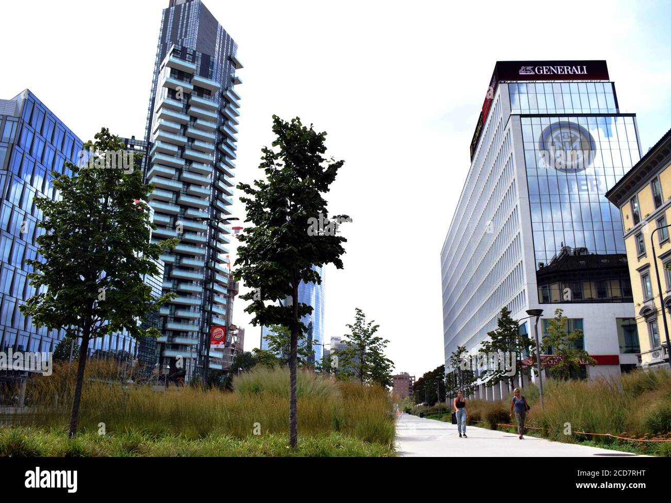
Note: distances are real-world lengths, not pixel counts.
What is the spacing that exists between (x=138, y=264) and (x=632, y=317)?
56.9 meters

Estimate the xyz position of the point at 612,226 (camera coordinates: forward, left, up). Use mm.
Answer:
(57019, -32719, 2986)

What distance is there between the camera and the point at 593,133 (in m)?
62.9

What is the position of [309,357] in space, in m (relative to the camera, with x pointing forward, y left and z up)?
(39.59, 2.12, -8.74)

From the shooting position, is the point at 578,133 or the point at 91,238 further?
the point at 578,133

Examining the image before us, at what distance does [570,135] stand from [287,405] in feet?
204

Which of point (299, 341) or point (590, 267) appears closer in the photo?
point (299, 341)

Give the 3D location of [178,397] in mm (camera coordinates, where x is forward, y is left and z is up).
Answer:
(12029, 3905, -3648)

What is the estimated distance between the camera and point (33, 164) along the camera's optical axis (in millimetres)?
49421

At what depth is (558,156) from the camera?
60110 millimetres

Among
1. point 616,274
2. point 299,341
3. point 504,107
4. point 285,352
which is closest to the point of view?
point 285,352

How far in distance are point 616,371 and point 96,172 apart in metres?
55.3

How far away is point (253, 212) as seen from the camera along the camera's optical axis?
11.0 m

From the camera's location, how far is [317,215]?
10461 mm

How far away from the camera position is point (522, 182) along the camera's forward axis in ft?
192

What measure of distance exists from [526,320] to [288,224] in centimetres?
5101

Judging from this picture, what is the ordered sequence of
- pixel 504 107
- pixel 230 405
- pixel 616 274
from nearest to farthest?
1. pixel 230 405
2. pixel 616 274
3. pixel 504 107

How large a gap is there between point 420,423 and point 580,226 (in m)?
35.0

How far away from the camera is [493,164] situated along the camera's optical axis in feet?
234

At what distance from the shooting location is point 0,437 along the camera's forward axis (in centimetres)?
793

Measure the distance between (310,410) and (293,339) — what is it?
225 cm

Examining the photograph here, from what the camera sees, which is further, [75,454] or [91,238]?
[91,238]

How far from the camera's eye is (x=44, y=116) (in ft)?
172
